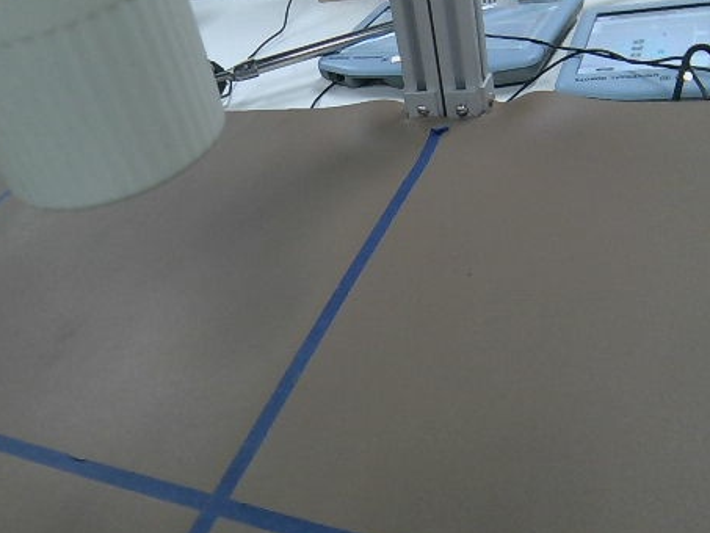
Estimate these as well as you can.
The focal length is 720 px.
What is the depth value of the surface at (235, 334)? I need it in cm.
around 44.0 centimeters
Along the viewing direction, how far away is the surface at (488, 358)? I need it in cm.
around 38.0 centimeters
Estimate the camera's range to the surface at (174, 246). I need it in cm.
around 53.9 centimeters
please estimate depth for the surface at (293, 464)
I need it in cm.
around 35.1 centimeters
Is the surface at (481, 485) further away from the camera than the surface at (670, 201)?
no
